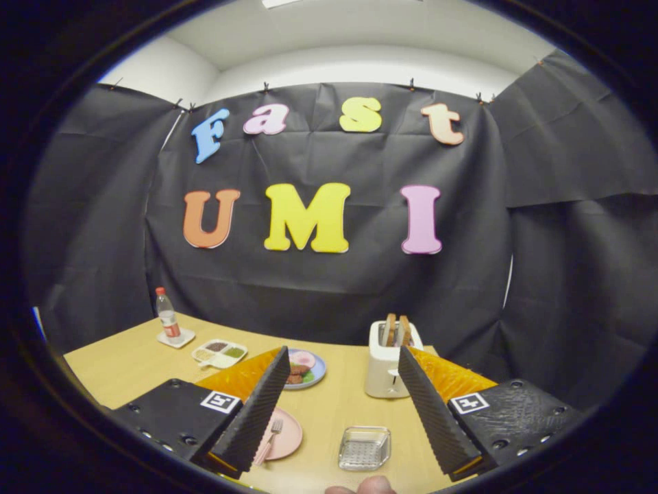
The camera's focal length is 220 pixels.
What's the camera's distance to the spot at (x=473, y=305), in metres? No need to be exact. 0.76 metres
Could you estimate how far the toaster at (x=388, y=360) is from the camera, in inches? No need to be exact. 15 inches
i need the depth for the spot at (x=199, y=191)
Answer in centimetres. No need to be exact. 94 centimetres
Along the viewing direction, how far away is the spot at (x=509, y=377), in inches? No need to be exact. 20 inches
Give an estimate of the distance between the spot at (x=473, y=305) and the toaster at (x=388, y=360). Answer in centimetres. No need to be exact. 62 centimetres
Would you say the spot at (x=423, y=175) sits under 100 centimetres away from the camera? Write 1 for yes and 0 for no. 1
